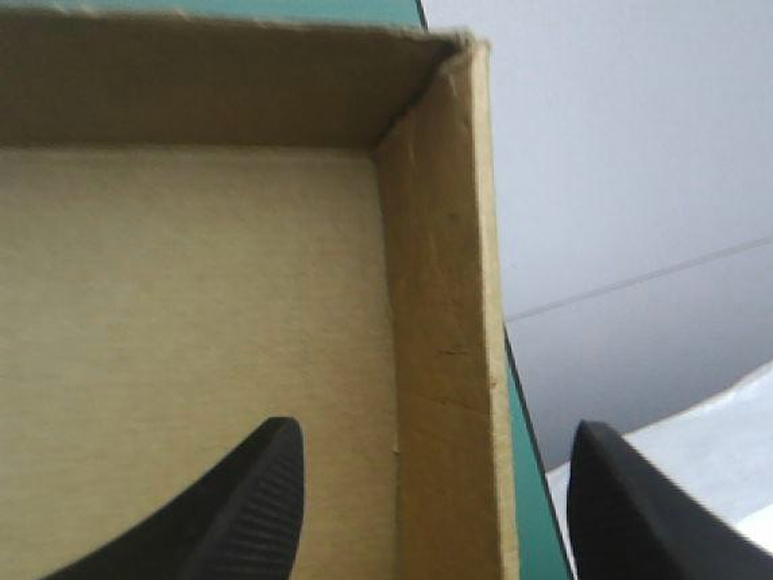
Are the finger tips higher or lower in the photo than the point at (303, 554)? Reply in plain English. The finger tips are higher in the photo.
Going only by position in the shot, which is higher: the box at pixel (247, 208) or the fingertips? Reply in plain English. The box at pixel (247, 208) is higher in the shot.
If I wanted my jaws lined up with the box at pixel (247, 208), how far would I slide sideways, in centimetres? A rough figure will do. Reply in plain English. Something like 6 cm to the left.
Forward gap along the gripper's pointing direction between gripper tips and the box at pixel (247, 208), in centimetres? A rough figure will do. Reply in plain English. Approx. 12 cm.
